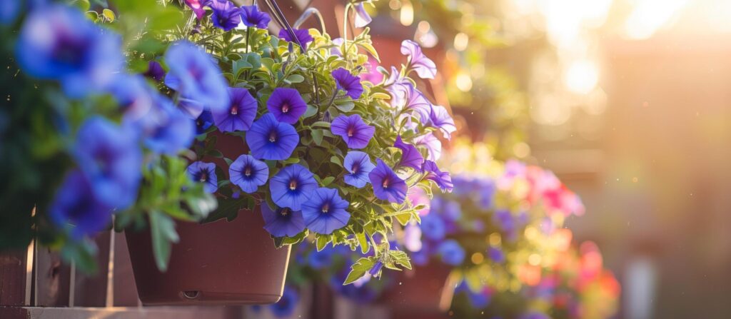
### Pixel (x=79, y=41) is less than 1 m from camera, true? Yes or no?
Yes.

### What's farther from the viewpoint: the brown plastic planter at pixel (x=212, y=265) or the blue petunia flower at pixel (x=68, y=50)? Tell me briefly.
the brown plastic planter

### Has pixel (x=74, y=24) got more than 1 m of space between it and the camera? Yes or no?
No.

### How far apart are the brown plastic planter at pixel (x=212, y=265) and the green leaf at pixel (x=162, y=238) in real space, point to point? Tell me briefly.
The distance is about 0.427 m.

